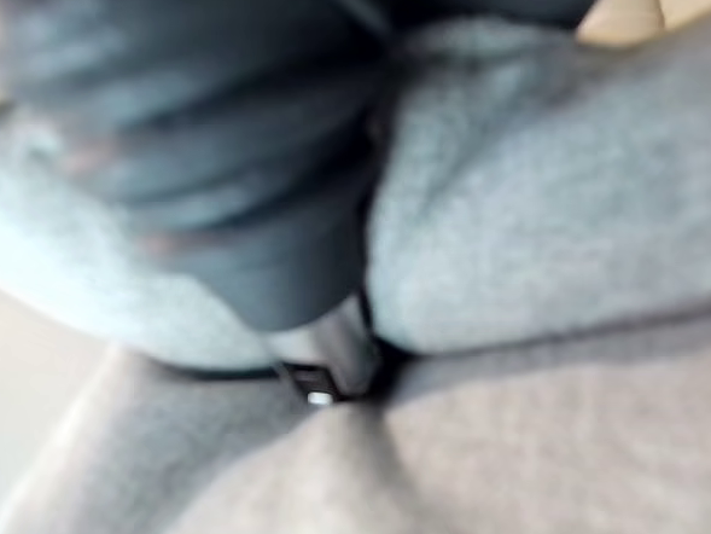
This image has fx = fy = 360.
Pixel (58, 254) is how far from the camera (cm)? The camera is 6.5 cm from pixel (58, 254).
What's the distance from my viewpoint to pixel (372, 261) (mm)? Pixel (372, 261) sits about 63 mm away.
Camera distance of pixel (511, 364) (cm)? It's about 6.2 cm away.
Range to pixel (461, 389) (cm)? 6.2 cm or so.
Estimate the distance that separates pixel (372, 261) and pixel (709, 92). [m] I get 0.053 m.
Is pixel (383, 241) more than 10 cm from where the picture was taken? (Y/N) N
